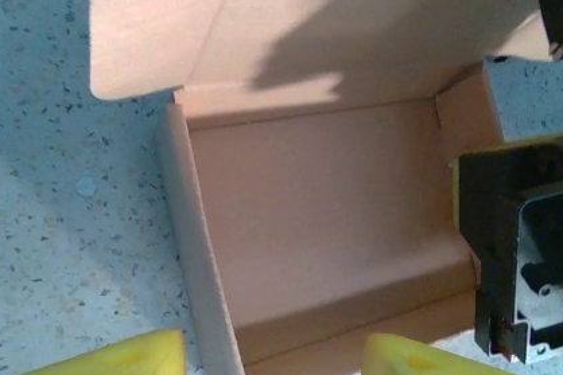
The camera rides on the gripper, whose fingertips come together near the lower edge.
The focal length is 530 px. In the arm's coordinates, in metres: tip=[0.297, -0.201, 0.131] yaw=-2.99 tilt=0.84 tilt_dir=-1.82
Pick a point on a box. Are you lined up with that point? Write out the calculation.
Box: pixel (318, 8)
Spot straight below the gripper: (150, 338)
Gap right in the image ≈ 0.023 m
Gap up in the image ≈ 0.091 m
Image right, in the arm's axes = (cos(yaw), sin(yaw)) = (cos(-2.99), sin(-2.99)) = (-0.989, -0.151)
Image up, in the arm's axes = (-sin(yaw), cos(yaw)) = (0.151, -0.989)
Move = gap right × image right + gap up × image up = 0.023 × (-0.989, -0.151) + 0.091 × (0.151, -0.989) = (-0.009, -0.093) m
Goal = tip + move = (0.297, -0.201) + (-0.009, -0.093) = (0.288, -0.294) m
Length of the move = √((-0.009)² + (-0.093)²) = 0.093 m
Lined up (within 0.02 m)? 0.093 ≥ 0.02, so no
